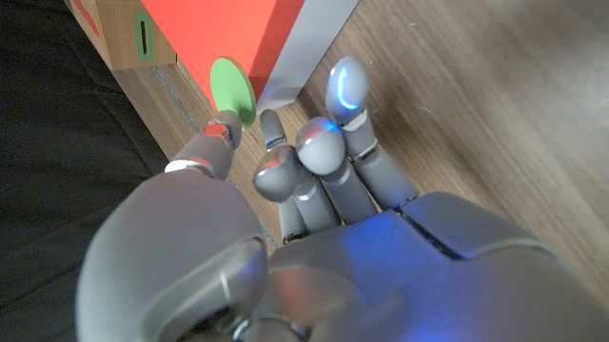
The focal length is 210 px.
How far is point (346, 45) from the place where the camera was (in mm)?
168

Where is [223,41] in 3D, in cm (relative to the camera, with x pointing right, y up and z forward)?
(-5.2, 8.4, 14.3)

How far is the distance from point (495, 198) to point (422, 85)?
0.088 metres

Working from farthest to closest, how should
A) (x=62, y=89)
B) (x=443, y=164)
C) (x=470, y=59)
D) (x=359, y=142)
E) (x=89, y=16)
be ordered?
(x=62, y=89) → (x=89, y=16) → (x=443, y=164) → (x=470, y=59) → (x=359, y=142)

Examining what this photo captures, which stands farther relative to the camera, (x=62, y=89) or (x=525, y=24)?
(x=62, y=89)

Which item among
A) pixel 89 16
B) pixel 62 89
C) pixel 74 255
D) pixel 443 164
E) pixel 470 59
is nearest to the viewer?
pixel 470 59

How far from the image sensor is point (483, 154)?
5.54 inches

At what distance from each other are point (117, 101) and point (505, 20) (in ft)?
2.761

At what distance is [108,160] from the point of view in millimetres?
574

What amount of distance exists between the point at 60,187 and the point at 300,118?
64.9 centimetres

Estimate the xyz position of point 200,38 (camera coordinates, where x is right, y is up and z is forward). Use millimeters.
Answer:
(-74, 94, 157)

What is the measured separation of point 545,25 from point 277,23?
0.445 feet

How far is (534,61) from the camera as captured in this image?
111 mm

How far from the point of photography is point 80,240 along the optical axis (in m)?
0.497

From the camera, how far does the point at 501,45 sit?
0.381 feet

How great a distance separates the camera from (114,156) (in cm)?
58.3

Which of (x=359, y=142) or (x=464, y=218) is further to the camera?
(x=359, y=142)

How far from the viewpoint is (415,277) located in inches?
2.25

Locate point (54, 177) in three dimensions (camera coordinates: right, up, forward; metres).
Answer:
(-0.592, -0.001, 0.511)

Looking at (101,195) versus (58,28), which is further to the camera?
(58,28)

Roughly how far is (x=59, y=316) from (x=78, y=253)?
117mm

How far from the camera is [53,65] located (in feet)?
1.913

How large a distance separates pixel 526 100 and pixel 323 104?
137 mm
